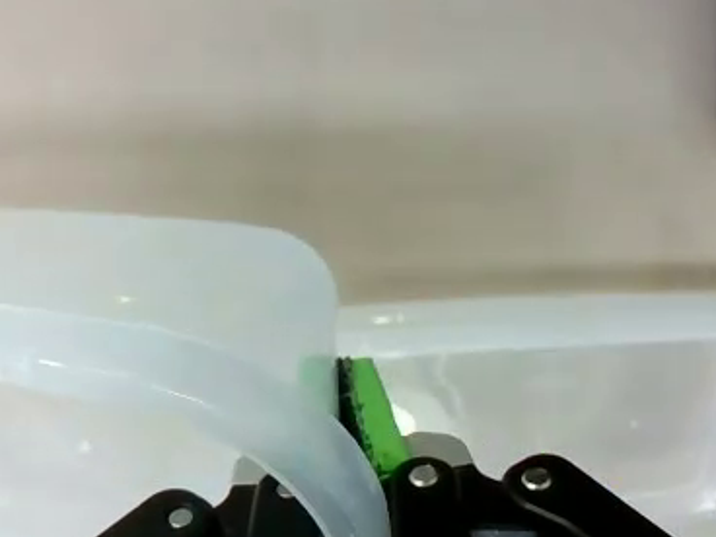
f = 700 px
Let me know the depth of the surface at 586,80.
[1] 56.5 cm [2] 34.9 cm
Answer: 2
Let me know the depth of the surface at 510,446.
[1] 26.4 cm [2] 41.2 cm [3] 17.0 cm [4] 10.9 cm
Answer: 2
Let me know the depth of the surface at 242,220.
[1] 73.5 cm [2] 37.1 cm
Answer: 2
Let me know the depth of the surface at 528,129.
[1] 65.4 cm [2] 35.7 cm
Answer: 2
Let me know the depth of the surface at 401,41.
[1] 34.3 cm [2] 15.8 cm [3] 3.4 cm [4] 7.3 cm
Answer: 1
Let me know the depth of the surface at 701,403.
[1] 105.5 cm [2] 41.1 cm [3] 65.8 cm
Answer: 2
